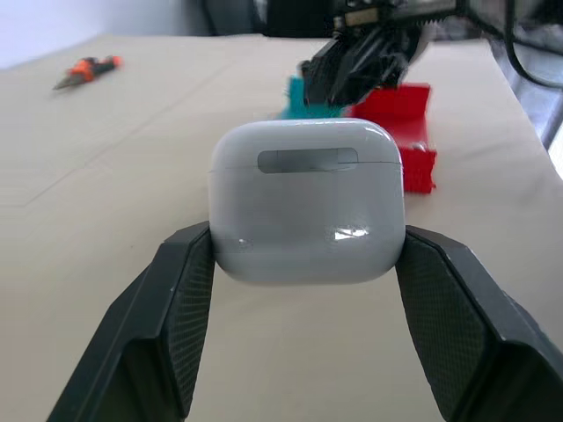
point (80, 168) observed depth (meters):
0.325
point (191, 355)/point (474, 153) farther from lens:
point (474, 153)
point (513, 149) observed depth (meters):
0.323
